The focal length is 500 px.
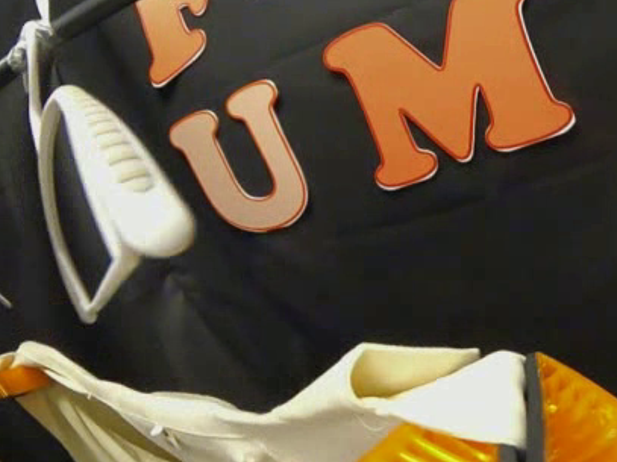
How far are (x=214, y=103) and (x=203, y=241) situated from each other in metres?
0.43

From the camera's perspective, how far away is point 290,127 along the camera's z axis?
926mm

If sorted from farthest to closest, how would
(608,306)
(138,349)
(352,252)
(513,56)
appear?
(138,349) > (352,252) > (608,306) > (513,56)

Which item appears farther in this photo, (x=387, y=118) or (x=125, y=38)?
(x=125, y=38)

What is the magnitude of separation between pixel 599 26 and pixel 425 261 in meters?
0.58

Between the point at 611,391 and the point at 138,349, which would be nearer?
the point at 611,391

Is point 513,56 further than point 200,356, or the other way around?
point 200,356

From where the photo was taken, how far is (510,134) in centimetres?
73.9

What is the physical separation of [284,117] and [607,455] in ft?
2.96

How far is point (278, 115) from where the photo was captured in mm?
928

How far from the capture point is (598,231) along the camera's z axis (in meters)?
0.74

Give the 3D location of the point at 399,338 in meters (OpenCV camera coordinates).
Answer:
(0.182, 0.269, 1.033)

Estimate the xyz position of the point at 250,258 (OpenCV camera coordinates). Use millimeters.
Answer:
(-141, 76, 1158)

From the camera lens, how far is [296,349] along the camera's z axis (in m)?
1.35

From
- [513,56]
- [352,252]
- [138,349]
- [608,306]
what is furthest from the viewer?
[138,349]

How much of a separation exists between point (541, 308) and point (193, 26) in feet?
3.20

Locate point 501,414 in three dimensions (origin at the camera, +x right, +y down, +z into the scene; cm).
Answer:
(4.3, 5.5, 10.9)

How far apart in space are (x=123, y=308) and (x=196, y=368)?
0.24 meters

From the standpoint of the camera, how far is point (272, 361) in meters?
1.32

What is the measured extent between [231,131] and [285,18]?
0.935ft

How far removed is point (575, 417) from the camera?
101mm

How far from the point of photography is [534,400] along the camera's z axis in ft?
0.37

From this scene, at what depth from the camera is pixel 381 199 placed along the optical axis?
0.90 m
